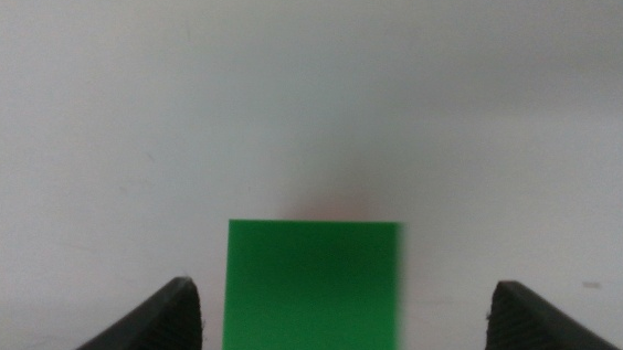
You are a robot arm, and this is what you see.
Please tell me the depth of pixel <592, 171> as seen from the camera. Answer: 24.8cm
Point to the green cube, then give the depth in centimeters. Answer: <312, 298>, 14.1cm
Say how far pixel <325, 146> is from pixel <386, 96>. Answer: 4.1cm
